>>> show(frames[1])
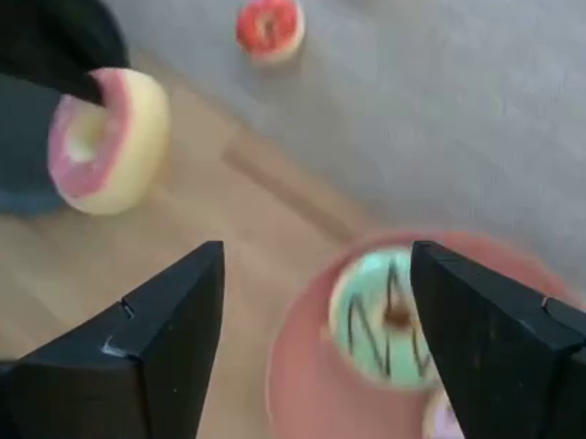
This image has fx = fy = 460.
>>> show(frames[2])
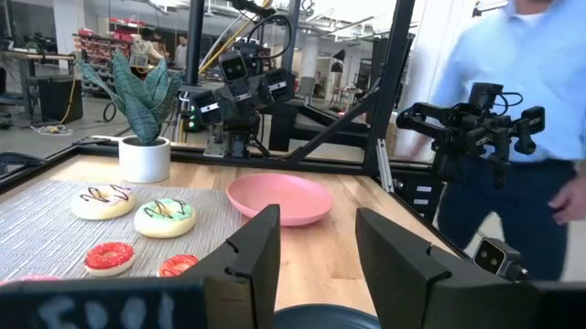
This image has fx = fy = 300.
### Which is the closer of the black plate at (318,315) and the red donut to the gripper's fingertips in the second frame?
The black plate.

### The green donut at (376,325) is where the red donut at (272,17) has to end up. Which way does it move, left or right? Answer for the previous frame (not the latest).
Right.

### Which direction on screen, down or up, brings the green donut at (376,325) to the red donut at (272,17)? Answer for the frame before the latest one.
Up.

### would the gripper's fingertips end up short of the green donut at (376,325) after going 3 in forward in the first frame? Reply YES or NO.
YES.

